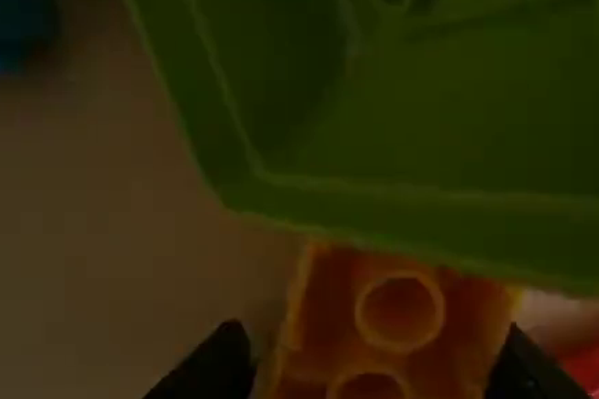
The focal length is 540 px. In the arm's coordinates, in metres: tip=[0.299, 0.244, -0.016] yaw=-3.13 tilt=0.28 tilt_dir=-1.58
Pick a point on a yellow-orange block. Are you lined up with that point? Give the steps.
Yellow-orange block: pixel (384, 366)
Spot straight below the gripper: (365, 346)
Error right in the picture: about 0.003 m
Error up in the picture: about 0.008 m (measured parallel to the ground, though from here the point appears below the landing spot)
Picture right, in the arm's axes = (cos(yaw), sin(yaw)) = (cos(-3.13), sin(-3.13)) = (-1.000, -0.012)
Picture up, in the arm's axes = (-sin(yaw), cos(yaw)) = (0.012, -1.000)
Move = error right * picture right + error up * picture up = 0.003 * (-1.000, -0.012) + 0.008 * (0.012, -1.000) = (-0.003, -0.008) m
New position = tip + move = (0.299, 0.244) + (-0.003, -0.008) = (0.296, 0.236) m
Distance to move = sqrt((-0.003)^2 + (-0.008)^2) = 0.009 m
Lined up (within 0.02 m)? 0.009 < 0.02, so yes
